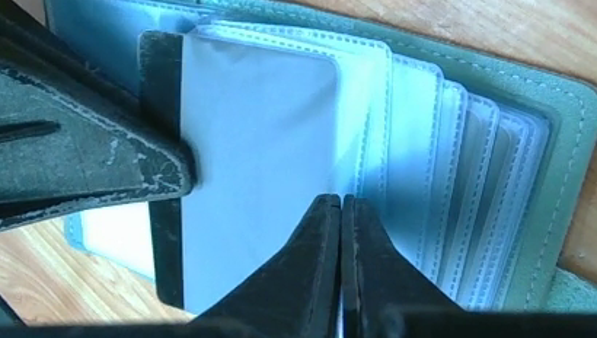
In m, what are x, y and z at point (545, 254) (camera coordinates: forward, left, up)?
(0.132, -0.053, -0.018)

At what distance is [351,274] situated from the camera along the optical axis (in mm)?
96

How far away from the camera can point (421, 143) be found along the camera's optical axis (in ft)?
0.443

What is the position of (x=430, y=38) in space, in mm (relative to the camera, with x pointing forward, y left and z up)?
(135, -29, 29)

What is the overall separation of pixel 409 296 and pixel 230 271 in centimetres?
10.0

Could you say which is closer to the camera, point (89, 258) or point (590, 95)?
point (590, 95)

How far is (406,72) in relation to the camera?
5.17 inches

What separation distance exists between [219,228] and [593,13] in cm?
10.9

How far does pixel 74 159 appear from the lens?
165mm

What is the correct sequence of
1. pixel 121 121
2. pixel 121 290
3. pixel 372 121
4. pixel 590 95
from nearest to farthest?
pixel 590 95, pixel 372 121, pixel 121 121, pixel 121 290

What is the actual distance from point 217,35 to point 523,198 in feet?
0.264

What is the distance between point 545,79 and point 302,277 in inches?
2.58

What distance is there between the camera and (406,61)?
0.432ft

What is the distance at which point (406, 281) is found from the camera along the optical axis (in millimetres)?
91

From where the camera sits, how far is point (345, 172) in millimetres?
147

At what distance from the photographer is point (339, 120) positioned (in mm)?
143

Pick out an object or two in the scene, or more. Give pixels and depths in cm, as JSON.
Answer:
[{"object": "grey credit card", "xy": [257, 155], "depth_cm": 15.9}]

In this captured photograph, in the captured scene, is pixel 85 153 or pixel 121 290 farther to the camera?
pixel 121 290
